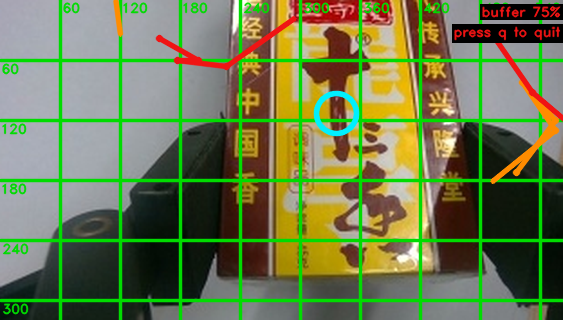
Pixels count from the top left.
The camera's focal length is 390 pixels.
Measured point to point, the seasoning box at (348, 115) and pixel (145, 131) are 9.7 cm apart.
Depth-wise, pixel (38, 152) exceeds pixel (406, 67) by 6.0 cm.
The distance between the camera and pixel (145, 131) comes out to 15.7 cm.
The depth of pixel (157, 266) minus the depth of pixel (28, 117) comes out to -8.6 cm.
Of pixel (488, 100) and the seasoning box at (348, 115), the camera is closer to the seasoning box at (348, 115).
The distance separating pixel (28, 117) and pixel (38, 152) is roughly 1.7 cm.
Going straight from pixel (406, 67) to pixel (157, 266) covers 6.9 cm.
